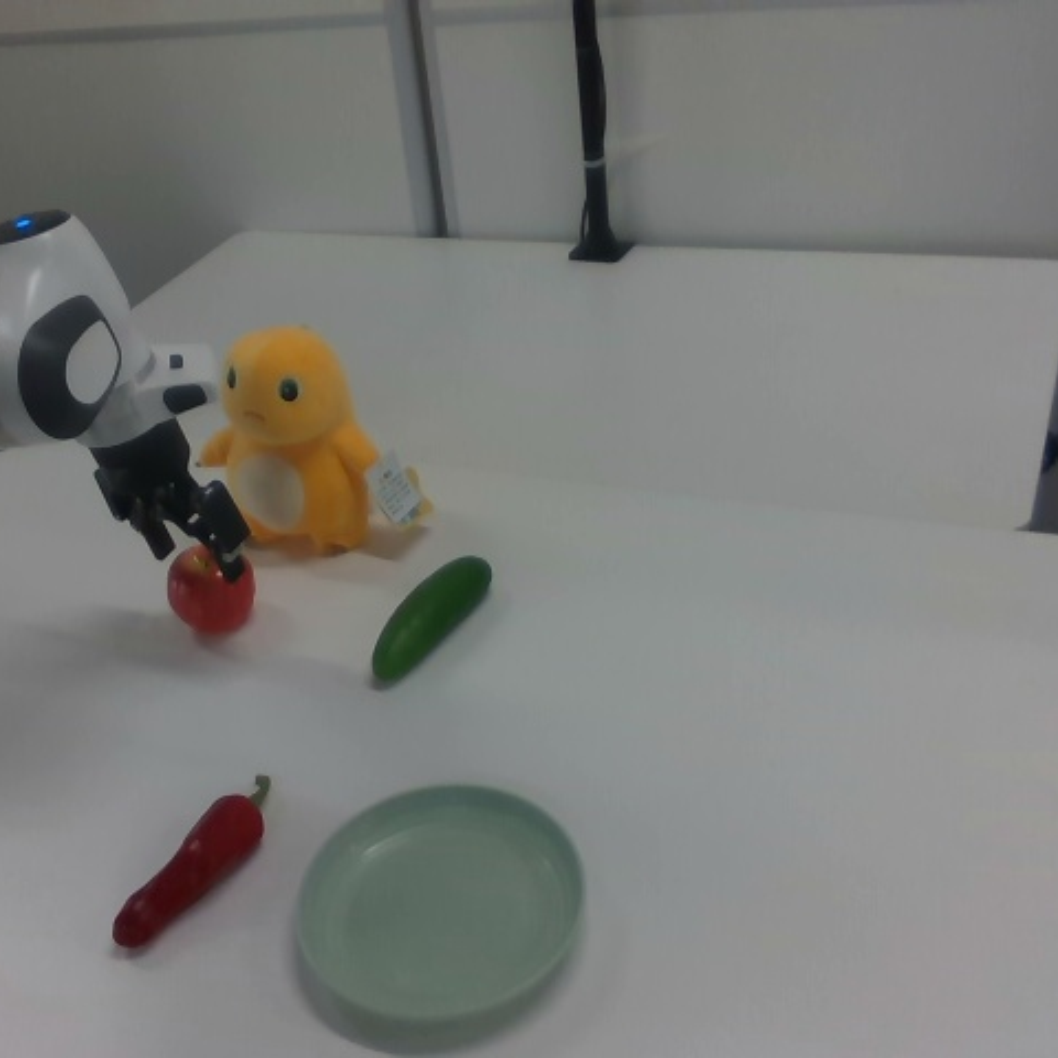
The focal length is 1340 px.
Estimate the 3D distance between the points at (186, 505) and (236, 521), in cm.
4.4
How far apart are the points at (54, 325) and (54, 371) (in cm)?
3.7
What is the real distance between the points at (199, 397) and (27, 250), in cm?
17.6
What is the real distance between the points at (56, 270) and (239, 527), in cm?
27.0
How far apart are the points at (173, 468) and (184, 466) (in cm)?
1.3
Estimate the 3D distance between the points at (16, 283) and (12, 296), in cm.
1.1
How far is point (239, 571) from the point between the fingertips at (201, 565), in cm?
5.7
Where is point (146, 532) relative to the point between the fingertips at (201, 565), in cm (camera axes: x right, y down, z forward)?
-4.9, -3.0, 0.0
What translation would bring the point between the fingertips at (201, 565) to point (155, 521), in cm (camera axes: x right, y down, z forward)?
-4.3, -3.9, 0.7
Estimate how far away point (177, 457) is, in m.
1.100
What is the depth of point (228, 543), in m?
1.114
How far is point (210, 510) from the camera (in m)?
1.096
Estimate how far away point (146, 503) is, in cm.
114.5
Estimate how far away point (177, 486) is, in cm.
110.6
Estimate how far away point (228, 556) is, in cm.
114.1
